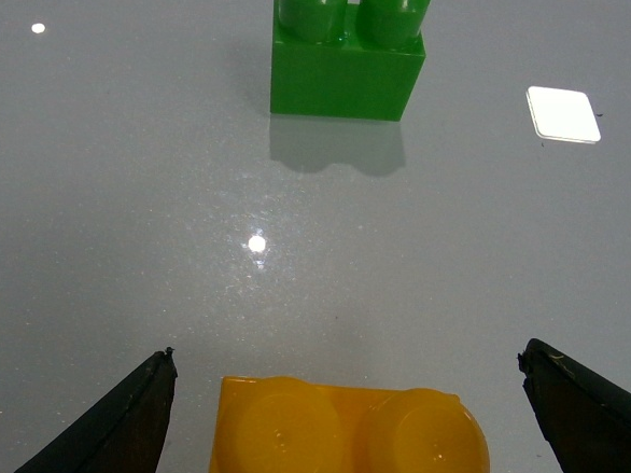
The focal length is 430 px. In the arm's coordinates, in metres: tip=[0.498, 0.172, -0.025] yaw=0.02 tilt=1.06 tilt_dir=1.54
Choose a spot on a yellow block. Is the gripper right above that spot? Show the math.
Yellow block: pixel (347, 443)
Where the gripper would land: (303, 398)
Offset right in the picture ≈ 0.003 m
Offset up in the picture ≈ -0.021 m
Picture right, in the arm's axes = (cos(yaw), sin(yaw)) = (cos(0.02), sin(0.02)) = (1.000, 0.020)
Picture up, in the arm's axes = (-sin(yaw), cos(yaw)) = (-0.020, 1.000)
Move = offset right × picture right + offset up × picture up = 0.003 × (1.000, 0.020) + (-0.021) × (-0.020, 1.000) = (0.003, -0.021) m
Target = tip + move = (0.498, 0.172) + (0.003, -0.021) = (0.501, 0.151) m
Length of the move = √(0.003² + (-0.021)²) = 0.021 m
Lined up (within 0.02 m)? 0.021 ≥ 0.02, so no
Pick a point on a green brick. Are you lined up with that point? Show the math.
Green brick: pixel (347, 54)
Where the gripper would land: (303, 398)
Offset right in the picture ≈ 0.011 m
Offset up in the picture ≈ 0.125 m
Picture right, in the arm's axes = (cos(yaw), sin(yaw)) = (cos(0.02), sin(0.02)) = (1.000, 0.020)
Picture up, in the arm's axes = (-sin(yaw), cos(yaw)) = (-0.020, 1.000)
Move = offset right × picture right + offset up × picture up = 0.011 × (1.000, 0.020) + 0.125 × (-0.020, 1.000) = (0.008, 0.125) m
Target = tip + move = (0.498, 0.172) + (0.008, 0.125) = (0.506, 0.297) m
Length of the move = √(0.008² + 0.125²) = 0.125 m
Lined up (within 0.02 m)? 0.125 ≥ 0.02, so no
